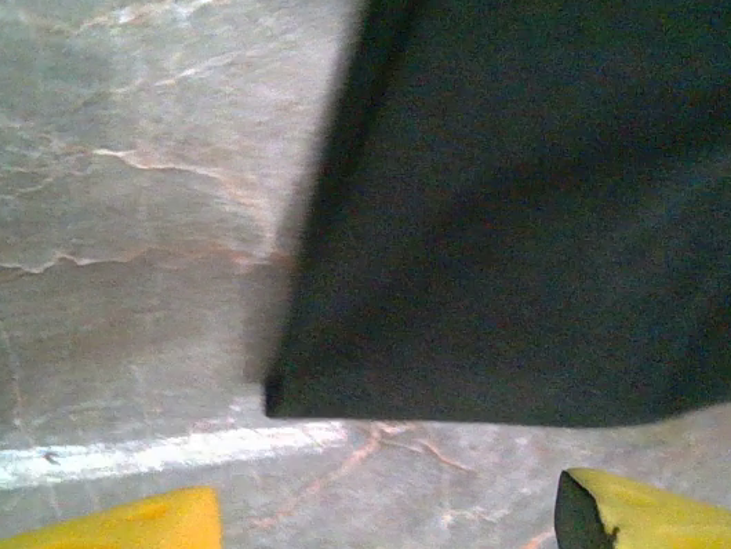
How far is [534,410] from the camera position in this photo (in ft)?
0.601

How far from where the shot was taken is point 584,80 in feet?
0.516

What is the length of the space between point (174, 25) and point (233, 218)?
39 mm

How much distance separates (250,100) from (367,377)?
0.244 ft

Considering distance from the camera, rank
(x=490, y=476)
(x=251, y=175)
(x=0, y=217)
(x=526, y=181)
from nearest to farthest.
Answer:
(x=0, y=217) → (x=251, y=175) → (x=526, y=181) → (x=490, y=476)

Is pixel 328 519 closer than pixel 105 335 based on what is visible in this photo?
No

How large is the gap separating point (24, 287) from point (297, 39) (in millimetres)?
75

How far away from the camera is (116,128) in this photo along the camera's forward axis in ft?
0.347

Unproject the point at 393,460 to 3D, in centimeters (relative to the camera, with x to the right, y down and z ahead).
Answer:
(0.9, 5.8, 16.6)

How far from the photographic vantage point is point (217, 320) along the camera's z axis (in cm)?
12.6

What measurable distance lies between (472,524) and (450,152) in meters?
0.136

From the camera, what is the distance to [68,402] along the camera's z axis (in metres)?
0.113

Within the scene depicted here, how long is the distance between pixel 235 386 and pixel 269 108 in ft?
0.215

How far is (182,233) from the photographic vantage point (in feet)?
0.384

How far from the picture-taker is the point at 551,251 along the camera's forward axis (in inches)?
6.63

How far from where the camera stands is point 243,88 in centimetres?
11.6

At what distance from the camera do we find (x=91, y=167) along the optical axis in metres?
0.105

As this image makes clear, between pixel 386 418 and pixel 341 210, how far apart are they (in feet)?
0.201

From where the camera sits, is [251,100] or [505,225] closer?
[251,100]

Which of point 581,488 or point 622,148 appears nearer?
point 581,488

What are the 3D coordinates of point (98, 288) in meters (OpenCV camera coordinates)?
(-0.054, 0.003, 0.111)

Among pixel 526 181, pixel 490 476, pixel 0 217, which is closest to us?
pixel 0 217

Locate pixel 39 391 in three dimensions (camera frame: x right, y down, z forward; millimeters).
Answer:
(-66, 24, 110)
